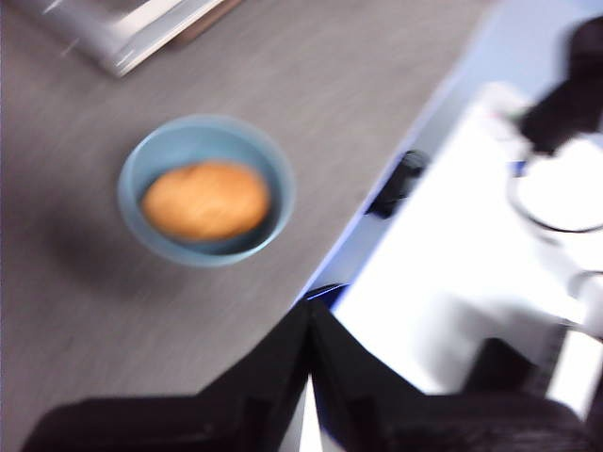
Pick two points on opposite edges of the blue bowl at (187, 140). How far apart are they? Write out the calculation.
Physical span ≈ 12.6 cm
Edges: (118, 191), (293, 191)
Apparent span = 293 − 118 = 175 px
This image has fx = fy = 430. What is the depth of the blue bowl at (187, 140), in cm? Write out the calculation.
Depth = focal length × physical span ÷ apparent span = 430 × 12.6 ÷ 175 = 31.0 cm
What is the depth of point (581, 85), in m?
0.404
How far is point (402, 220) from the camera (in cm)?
41.8
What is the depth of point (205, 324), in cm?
33.6
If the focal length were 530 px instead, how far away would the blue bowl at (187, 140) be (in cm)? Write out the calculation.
Depth = focal length × physical span ÷ apparent span = 530 × 12.6 ÷ 175 = 38.2 cm
